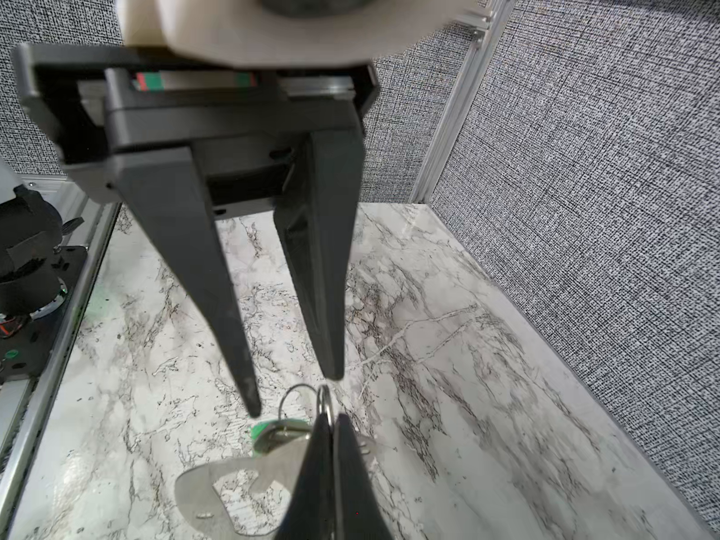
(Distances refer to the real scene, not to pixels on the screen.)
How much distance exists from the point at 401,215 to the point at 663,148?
1.464 feet

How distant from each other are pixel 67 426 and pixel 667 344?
0.75 metres

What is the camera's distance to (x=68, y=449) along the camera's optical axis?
0.27m

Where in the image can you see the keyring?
(194, 495)

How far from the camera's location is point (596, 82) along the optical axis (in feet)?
1.69

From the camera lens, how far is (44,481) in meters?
0.25

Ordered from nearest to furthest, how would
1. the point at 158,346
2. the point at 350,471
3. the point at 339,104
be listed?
the point at 350,471 < the point at 339,104 < the point at 158,346

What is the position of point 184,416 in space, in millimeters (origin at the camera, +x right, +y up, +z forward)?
(-193, -150, 321)

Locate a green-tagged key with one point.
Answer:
(276, 432)

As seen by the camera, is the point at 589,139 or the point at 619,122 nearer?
the point at 619,122

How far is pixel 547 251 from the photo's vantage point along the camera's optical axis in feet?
1.99

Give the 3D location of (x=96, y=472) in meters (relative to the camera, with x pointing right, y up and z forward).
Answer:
(-0.246, -0.177, 0.268)

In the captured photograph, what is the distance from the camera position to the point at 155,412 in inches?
12.39

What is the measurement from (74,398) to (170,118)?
37.9cm

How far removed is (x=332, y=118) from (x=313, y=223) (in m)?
0.03

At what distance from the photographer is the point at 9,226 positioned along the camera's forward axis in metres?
0.26

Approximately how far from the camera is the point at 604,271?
0.53 meters

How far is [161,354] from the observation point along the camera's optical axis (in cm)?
35.9

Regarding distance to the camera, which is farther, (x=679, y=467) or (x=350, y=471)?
(x=679, y=467)
